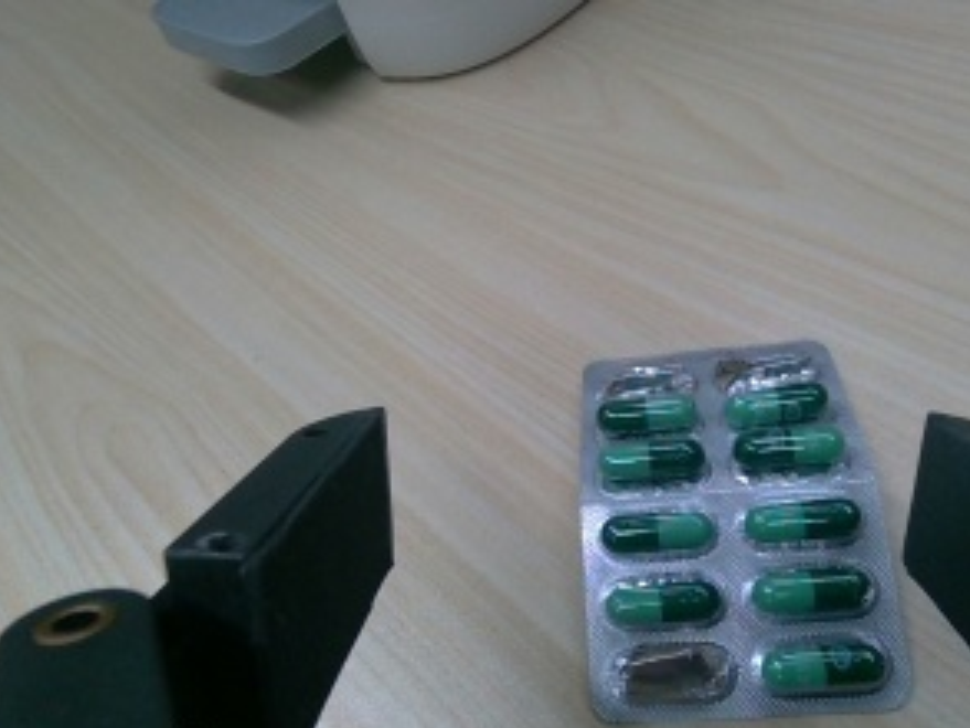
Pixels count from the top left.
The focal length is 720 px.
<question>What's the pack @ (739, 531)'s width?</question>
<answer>I'd estimate 57 millimeters.</answer>
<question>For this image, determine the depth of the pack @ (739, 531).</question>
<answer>Approximately 137 millimeters.</answer>
